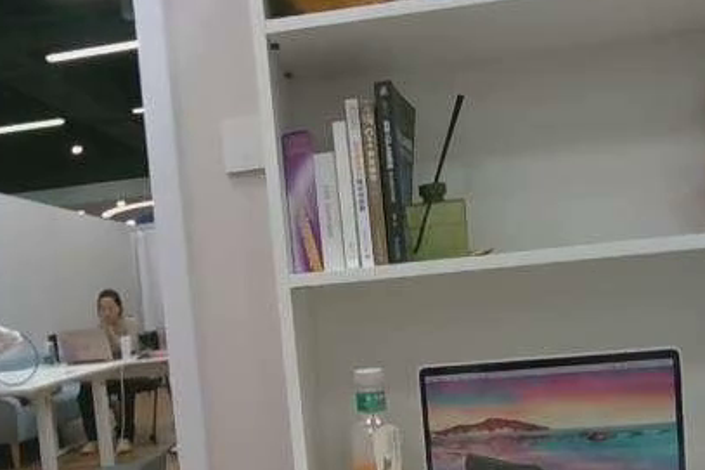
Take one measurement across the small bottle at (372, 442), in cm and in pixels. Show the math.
Actual size ~ 6.7 cm
Endpoints: (351, 444), (400, 441)
Size in pixels = sqrt((400 - 351)**2 + (444 - 441)**2) = 49 px
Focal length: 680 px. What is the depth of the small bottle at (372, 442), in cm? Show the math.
Distance from the camera = focal length * actual size / size in pixels = 680 * 6.7 / 49 = 93.0 cm
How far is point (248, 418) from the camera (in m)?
1.21
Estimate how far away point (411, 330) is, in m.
1.15
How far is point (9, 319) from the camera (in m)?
5.45
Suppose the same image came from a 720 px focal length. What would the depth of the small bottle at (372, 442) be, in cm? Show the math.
Distance from the camera = focal length * actual size / size in pixels = 720 * 6.7 / 49 = 98.4 cm
